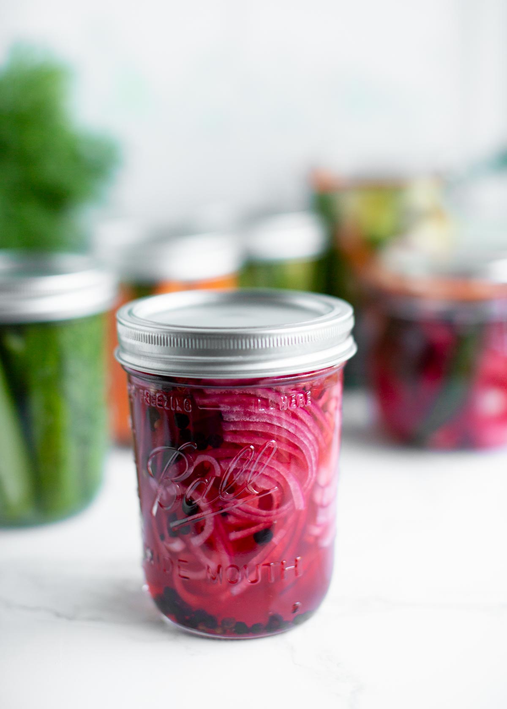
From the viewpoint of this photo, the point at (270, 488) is 0.424 meters away.
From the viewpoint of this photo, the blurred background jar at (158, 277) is 0.594 meters away.
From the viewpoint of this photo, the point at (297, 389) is 0.427 meters away.
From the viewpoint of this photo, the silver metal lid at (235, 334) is 0.418 meters away.
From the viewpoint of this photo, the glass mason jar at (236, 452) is 0.419 meters away.
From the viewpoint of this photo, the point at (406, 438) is 0.628 meters away.
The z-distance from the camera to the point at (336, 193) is 0.693 meters.
